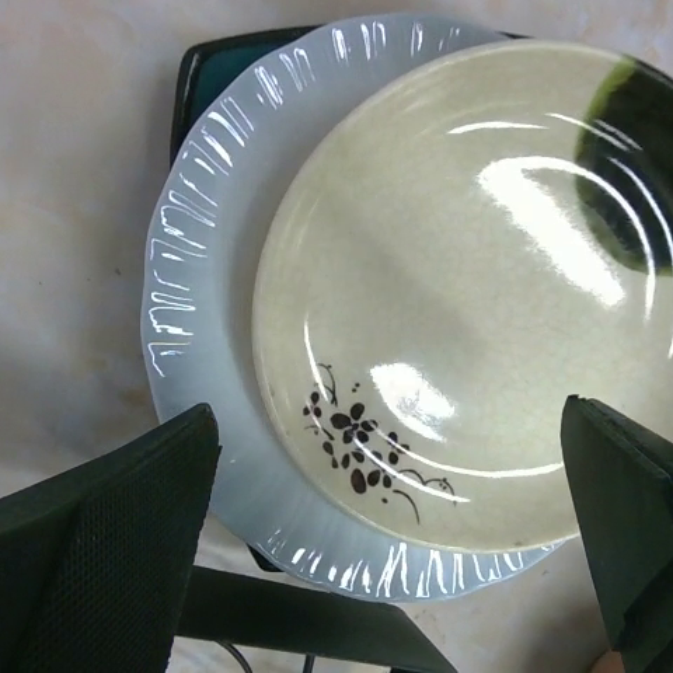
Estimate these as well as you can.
<question>In this photo, with respect to the dark flower @ 358,480, does the white fluted plate @ 213,281 appear left or right?
Options: right | left</question>
<answer>left</answer>
<question>Toward the dark flower @ 358,480, does the white fluted plate @ 213,281 need to move up or down in the image?
Options: up | down</question>
<answer>down</answer>
<question>Moving the gripper 5 cm ahead, are its fingertips carried past the white fluted plate @ 213,281?
Options: Yes | No</question>
<answer>Yes</answer>
